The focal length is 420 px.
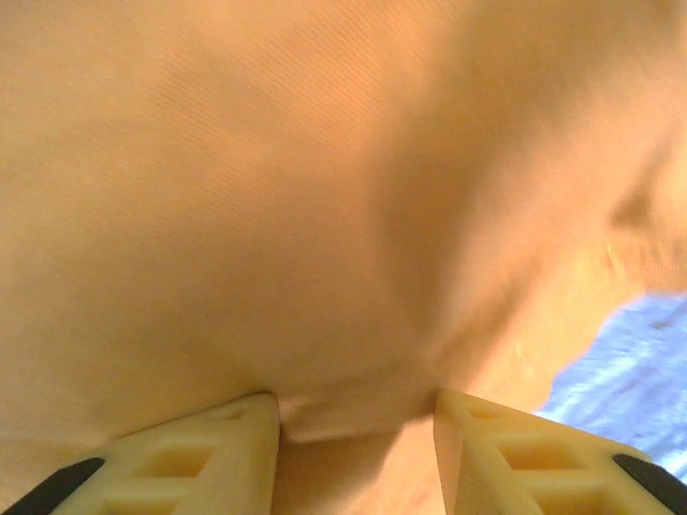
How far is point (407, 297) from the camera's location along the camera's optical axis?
8.8 centimetres

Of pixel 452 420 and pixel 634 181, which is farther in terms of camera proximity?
pixel 634 181

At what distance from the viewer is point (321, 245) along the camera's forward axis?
7.9cm

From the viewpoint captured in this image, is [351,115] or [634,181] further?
[634,181]

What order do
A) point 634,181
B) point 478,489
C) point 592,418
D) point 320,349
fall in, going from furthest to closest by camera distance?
point 592,418 → point 634,181 → point 320,349 → point 478,489

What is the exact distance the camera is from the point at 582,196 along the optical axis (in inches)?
4.01

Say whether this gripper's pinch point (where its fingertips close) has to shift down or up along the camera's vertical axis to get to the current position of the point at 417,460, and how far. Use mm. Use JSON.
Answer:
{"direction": "down", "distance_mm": 20}

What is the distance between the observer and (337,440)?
10.1cm

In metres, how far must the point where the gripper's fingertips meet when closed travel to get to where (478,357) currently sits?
0.036

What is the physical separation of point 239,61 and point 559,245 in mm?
87

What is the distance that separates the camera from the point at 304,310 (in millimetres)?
81

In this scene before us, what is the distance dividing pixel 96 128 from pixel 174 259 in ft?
0.075

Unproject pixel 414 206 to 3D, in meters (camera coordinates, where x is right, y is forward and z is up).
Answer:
(0.013, 0.083, 0.010)

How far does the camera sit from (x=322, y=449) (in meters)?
0.101

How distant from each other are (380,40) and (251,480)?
0.077 m

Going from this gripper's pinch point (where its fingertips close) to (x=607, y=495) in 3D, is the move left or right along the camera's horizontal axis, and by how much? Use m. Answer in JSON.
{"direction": "right", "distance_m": 0.033}

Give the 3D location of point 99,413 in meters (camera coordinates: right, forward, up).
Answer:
(-0.046, 0.077, -0.029)

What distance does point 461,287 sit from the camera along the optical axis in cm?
9.4

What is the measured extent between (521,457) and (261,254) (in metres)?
0.057

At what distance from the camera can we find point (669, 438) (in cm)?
16.7

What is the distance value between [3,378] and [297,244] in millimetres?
54

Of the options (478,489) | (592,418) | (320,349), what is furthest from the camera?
(592,418)

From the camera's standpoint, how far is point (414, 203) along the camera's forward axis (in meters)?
0.082

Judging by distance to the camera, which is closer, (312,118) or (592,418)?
(312,118)

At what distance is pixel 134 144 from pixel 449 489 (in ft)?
0.273

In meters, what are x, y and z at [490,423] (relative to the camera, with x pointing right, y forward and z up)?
(0.025, 0.074, -0.029)

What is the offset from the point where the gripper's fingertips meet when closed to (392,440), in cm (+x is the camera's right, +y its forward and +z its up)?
(1.0, 1.3, -1.1)
